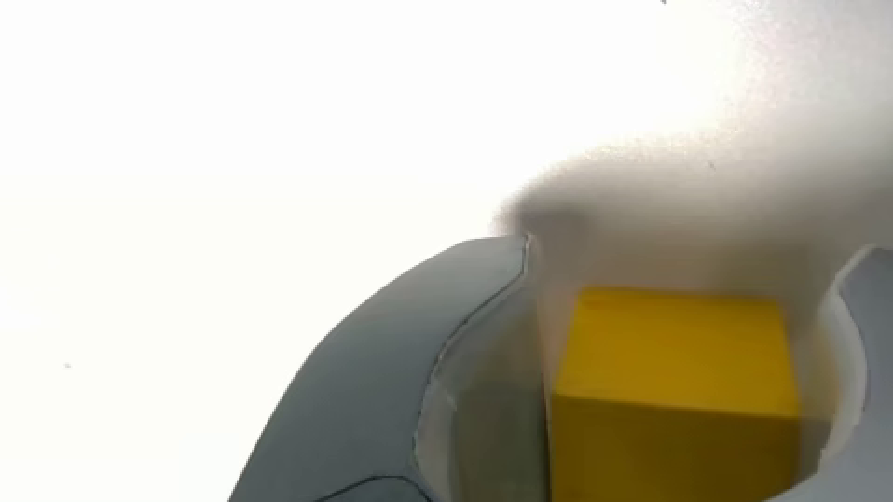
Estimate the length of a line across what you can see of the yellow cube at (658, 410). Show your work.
Real size ≈ 3.9 cm
Edge pixels: (552, 410), (796, 410)
Size in pixels = 796 − 552 = 244 px
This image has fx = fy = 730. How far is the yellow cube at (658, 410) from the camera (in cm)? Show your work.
Depth = focal length × real size ÷ size in pixels = 730 × 3.9 ÷ 244 = 11.7 cm
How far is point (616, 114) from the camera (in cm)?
13.3
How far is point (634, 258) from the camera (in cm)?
14.7
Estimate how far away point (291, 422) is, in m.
0.08
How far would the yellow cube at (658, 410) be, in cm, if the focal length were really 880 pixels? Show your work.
Depth = focal length × real size ÷ size in pixels = 880 × 3.9 ÷ 244 = 14.1 cm
